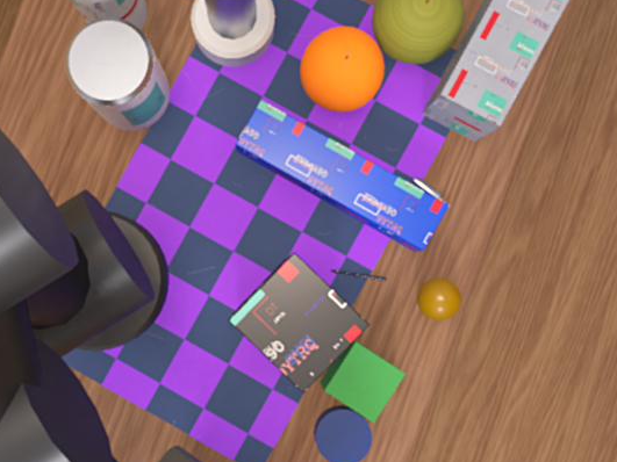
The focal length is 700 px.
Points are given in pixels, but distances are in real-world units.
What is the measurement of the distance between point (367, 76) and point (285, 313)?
0.837ft

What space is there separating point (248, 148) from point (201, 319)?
0.561 ft

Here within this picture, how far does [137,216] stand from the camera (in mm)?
673

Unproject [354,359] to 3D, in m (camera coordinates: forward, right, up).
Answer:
(0.627, 0.041, -0.114)

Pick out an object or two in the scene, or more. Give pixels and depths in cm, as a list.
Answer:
- box (341,177): 64.8 cm
- can (117,73): 57.0 cm
- ball (438,298): 64.8 cm

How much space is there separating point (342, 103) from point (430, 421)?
0.815 metres

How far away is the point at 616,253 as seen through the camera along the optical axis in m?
1.328

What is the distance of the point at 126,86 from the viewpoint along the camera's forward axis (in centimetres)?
57.0

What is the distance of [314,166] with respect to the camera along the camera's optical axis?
647 millimetres

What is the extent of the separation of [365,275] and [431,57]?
0.209 metres

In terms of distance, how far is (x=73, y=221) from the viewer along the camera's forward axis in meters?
0.486

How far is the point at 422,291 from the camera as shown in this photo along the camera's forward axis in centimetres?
65.9

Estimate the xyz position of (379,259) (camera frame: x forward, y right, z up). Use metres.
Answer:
(0.686, 0.068, -0.028)

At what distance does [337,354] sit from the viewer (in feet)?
1.567

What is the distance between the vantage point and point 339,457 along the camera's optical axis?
2.135ft
